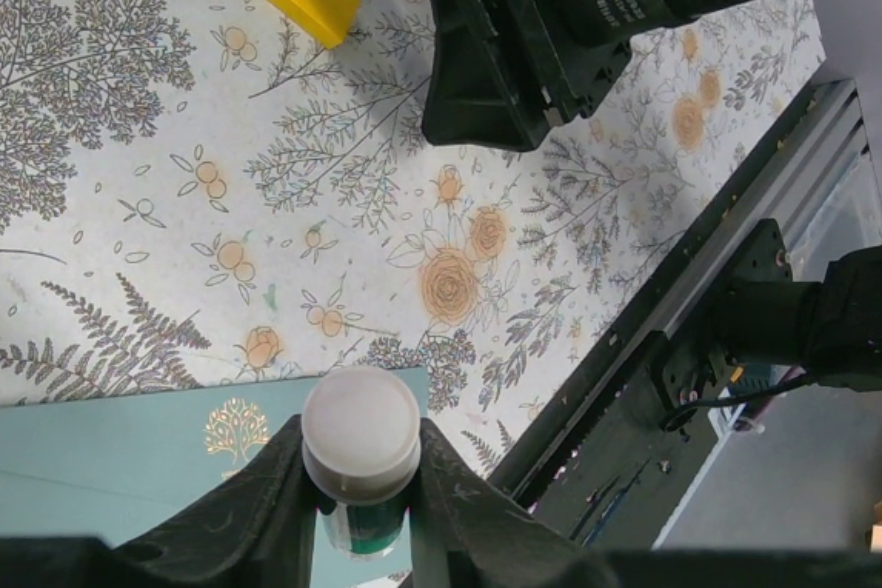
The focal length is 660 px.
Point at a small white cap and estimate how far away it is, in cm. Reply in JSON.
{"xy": [360, 417], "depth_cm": 10.9}
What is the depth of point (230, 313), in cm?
29.6
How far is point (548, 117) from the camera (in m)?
0.278
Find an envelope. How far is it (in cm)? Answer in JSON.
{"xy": [88, 467], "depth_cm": 26.4}
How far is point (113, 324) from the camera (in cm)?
26.8
